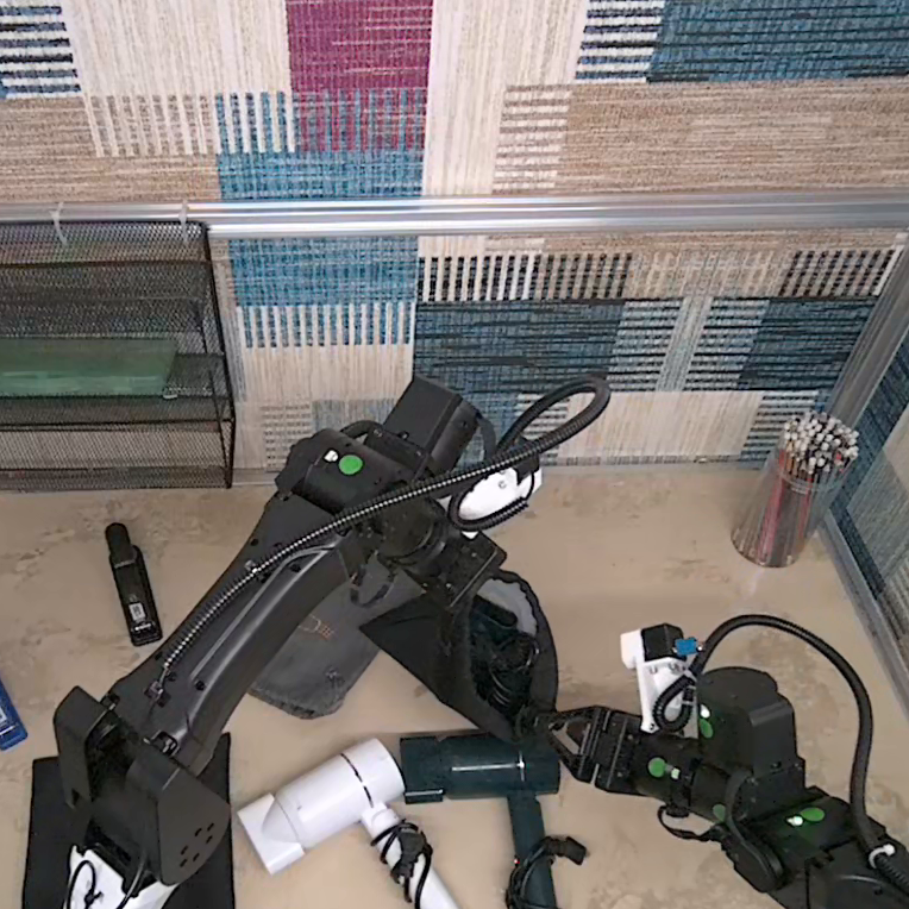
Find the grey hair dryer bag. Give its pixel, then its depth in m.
(311, 670), 1.028 m
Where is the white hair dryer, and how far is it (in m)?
(320, 795), 0.889 m
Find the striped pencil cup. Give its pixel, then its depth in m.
(776, 526), 1.080 m
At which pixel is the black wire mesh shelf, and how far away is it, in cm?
(43, 355), 108.9 cm
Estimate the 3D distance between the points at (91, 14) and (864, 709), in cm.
89.0
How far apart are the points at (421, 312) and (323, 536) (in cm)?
61.4
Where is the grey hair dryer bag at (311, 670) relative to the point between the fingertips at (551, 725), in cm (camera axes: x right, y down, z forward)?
-23.3, -2.9, 18.4
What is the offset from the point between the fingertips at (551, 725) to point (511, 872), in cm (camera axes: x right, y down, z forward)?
-3.5, 14.4, 1.9
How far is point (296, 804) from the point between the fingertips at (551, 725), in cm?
25.6
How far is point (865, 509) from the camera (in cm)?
116.7
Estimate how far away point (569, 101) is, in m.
0.885
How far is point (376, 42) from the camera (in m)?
0.834
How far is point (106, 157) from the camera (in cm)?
91.8
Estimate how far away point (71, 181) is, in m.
0.939
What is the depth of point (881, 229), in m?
1.005
